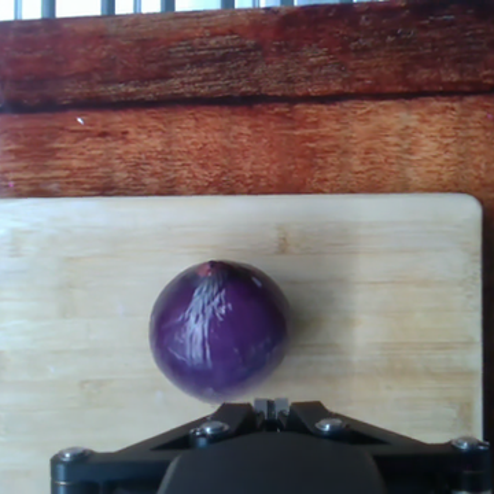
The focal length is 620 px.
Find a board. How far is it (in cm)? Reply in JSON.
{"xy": [369, 258], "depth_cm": 40.9}
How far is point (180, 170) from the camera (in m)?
0.423
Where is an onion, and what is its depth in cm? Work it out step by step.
Location: (220, 310)
Edges: (150, 331), (287, 331)
Apparent size = 287 - 150 = 137 px
Physical size: about 7.9 cm
Distance from the camera = focal length * physical size / apparent size = 620 * 7.9 / 137 = 35.8 cm
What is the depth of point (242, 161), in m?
0.423
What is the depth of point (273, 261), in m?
0.407
